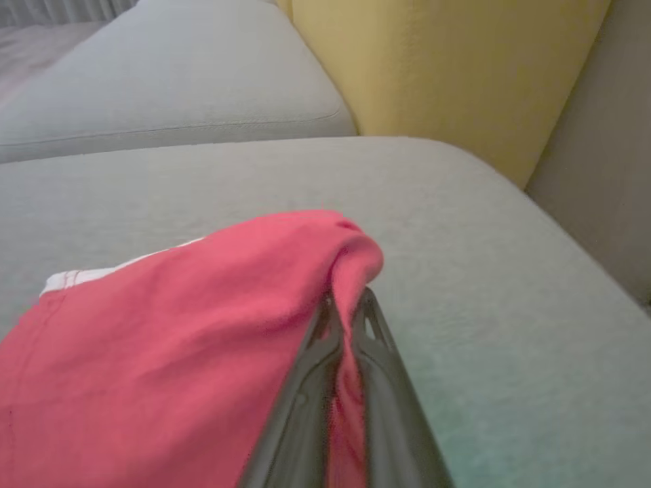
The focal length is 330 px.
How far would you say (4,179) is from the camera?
300mm

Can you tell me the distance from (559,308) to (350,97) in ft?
1.704

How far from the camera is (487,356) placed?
0.585 feet

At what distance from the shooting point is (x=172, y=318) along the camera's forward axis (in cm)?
11.8

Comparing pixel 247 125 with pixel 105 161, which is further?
pixel 247 125

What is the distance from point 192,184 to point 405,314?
210 millimetres

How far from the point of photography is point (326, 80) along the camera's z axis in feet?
2.094

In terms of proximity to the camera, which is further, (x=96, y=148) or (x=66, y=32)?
(x=66, y=32)

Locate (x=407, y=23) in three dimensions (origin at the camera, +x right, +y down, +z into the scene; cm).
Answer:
(10.4, -27.8, 43.4)

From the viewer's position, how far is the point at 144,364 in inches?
4.41

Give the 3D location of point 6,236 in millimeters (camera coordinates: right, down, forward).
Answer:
(-218, -5, 233)

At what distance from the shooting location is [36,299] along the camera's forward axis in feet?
0.629

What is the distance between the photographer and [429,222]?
26.7 cm

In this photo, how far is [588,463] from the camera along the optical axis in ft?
0.442

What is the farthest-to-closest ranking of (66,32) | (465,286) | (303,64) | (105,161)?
(66,32)
(303,64)
(105,161)
(465,286)

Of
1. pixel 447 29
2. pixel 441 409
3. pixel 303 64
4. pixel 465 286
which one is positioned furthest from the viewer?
pixel 303 64

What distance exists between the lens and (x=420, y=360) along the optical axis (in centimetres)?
17.4

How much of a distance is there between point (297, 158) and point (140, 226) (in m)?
0.161

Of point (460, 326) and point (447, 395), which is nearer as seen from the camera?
point (447, 395)

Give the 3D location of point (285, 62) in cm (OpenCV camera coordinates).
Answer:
(-7.7, -35.3, 68.2)

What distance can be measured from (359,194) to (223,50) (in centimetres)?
58.7

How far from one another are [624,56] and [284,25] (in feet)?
2.721

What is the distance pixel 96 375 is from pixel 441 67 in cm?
49.2
